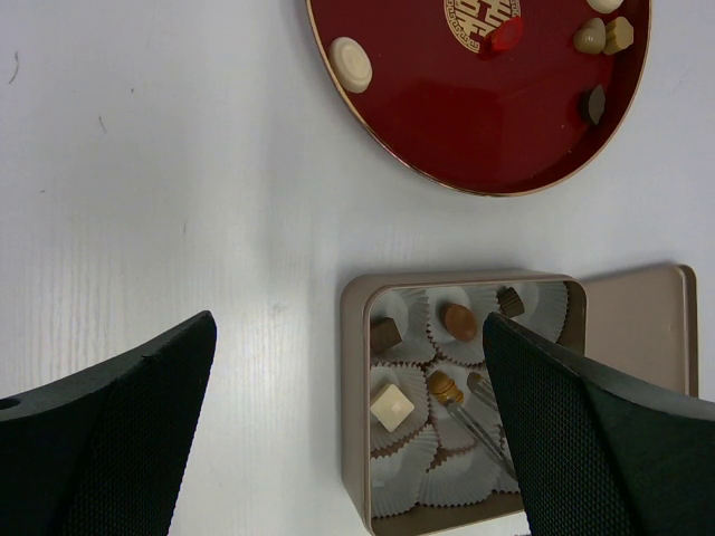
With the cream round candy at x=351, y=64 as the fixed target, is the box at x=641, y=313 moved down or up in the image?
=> up
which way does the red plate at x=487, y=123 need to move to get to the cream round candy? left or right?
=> left
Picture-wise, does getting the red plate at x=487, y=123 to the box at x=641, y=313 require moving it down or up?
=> down
